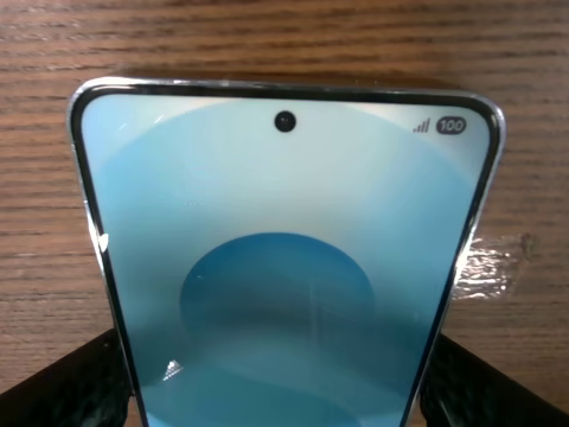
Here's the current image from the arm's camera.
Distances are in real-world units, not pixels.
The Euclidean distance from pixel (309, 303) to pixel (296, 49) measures 0.048 m.
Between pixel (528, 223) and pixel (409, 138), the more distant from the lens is pixel (528, 223).
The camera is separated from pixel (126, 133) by 0.062 m.
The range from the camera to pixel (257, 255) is 0.072 m.
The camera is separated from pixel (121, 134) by 0.062 m.
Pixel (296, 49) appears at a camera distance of 0.066 m.
